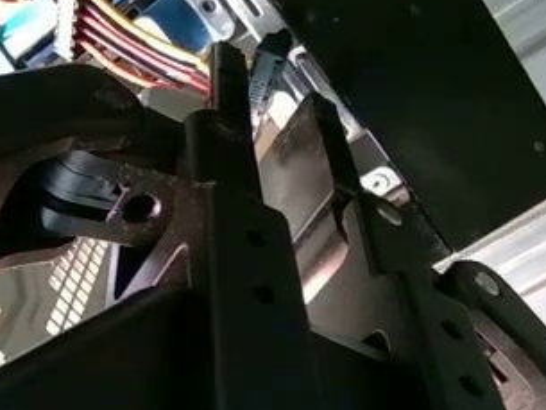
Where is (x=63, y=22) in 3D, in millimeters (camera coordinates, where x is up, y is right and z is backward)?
(43, -49, -162)

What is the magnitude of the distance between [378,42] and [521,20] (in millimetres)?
210

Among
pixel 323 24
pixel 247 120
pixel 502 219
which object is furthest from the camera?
pixel 502 219

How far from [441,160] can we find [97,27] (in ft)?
0.286

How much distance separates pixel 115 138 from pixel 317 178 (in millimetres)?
46

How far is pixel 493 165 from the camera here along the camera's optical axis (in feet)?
0.566

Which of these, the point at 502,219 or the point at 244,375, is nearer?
the point at 244,375

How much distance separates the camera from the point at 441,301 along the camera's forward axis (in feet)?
0.335

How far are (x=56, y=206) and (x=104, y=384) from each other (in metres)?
0.042

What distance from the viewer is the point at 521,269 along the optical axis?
15.84 inches

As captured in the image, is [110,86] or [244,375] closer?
[244,375]

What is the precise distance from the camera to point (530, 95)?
0.165 metres

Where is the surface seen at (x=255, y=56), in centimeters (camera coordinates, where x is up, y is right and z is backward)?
(3.5, -0.4, -16.4)

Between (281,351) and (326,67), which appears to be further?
(326,67)

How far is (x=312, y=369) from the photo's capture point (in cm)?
7.8

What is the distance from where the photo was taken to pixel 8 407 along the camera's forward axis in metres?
0.064

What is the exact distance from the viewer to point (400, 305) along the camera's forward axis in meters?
0.099

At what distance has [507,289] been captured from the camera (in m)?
0.121

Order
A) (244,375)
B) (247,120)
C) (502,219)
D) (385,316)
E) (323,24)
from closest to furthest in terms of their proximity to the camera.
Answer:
1. (244,375)
2. (385,316)
3. (247,120)
4. (323,24)
5. (502,219)

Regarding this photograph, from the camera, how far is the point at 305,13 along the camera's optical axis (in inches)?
6.07

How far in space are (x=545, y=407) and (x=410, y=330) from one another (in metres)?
0.028

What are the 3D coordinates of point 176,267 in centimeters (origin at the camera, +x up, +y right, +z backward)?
(-0.8, -1.3, -9.6)
